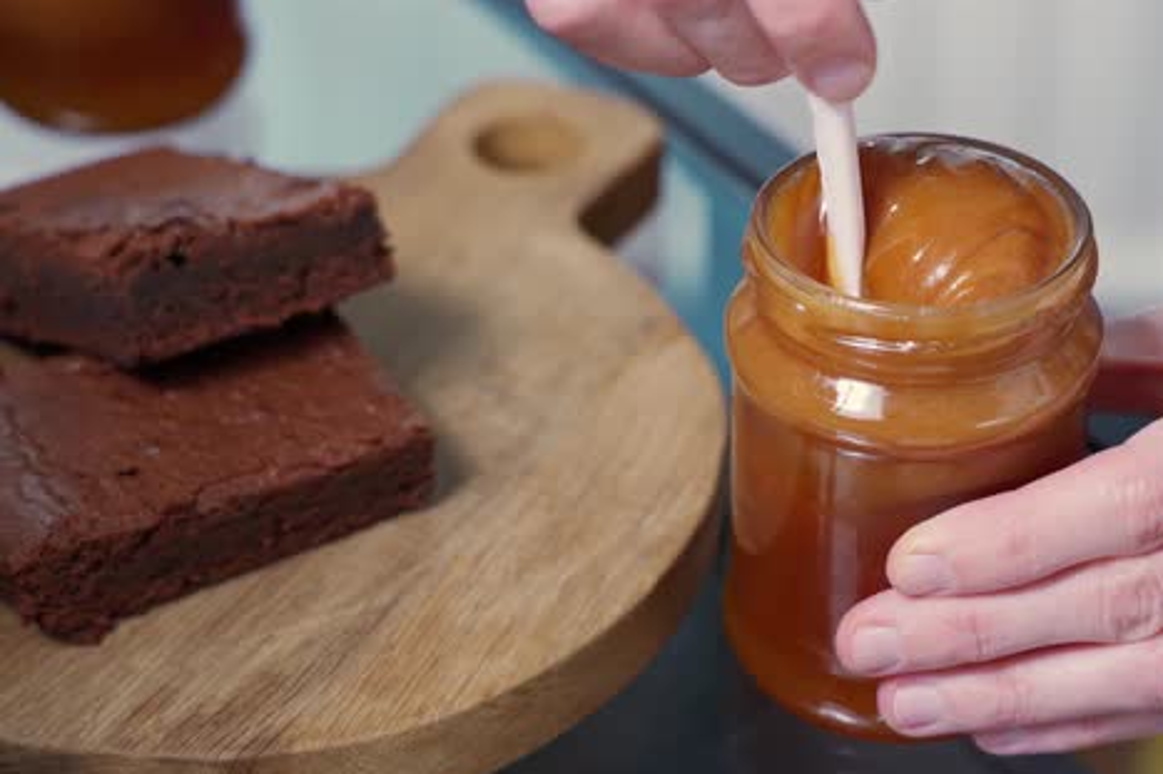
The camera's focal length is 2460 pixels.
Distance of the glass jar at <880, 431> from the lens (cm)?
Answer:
41.9
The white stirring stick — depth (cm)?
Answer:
41.2
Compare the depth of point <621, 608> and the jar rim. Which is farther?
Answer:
point <621, 608>
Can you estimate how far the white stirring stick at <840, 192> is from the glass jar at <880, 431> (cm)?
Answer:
4.1
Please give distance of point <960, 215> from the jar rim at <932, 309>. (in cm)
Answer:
2.3
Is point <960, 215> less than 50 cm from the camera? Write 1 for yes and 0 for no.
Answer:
1
